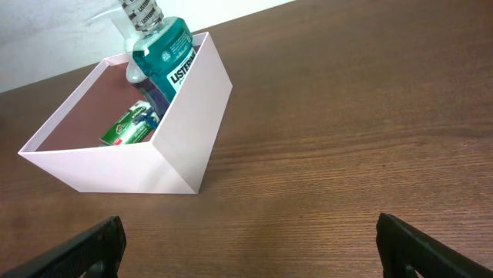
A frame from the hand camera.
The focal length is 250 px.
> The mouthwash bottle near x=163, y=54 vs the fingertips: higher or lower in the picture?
higher
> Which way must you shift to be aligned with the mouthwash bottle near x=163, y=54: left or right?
left
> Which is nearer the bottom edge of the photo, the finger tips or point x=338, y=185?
the finger tips
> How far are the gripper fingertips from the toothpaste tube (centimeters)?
32
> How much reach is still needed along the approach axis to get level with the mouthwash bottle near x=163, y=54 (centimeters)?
21
